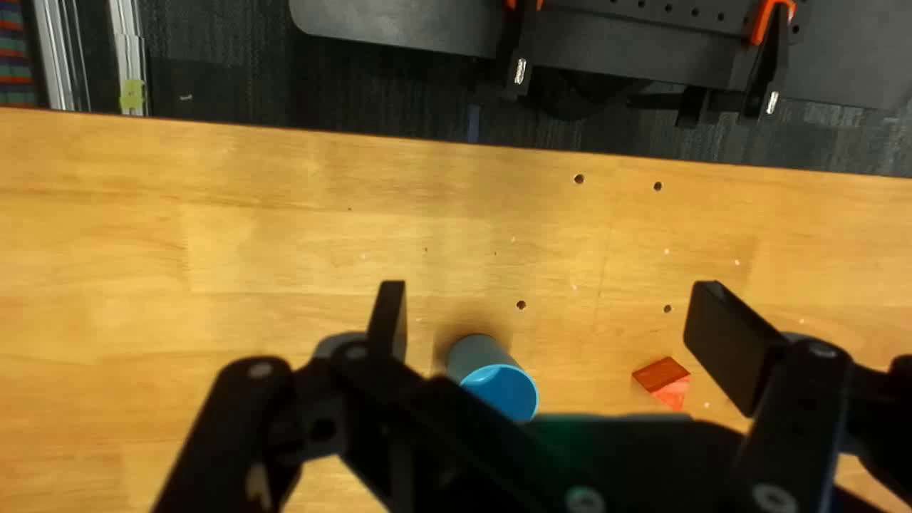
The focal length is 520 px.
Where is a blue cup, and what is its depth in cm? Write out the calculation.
Position in the image: (504, 390)
Edges: (454, 344), (537, 409)
Span in pixels = sqrt((537 - 454)^2 + (409 - 344)^2) = 105 px
Physical span ≈ 10.0 cm
Distance = focal length * physical span / span in pixels = 520 * 10.0 / 105 = 49.5 cm
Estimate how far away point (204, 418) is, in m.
0.092
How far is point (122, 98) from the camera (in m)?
1.073
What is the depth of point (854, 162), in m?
1.392
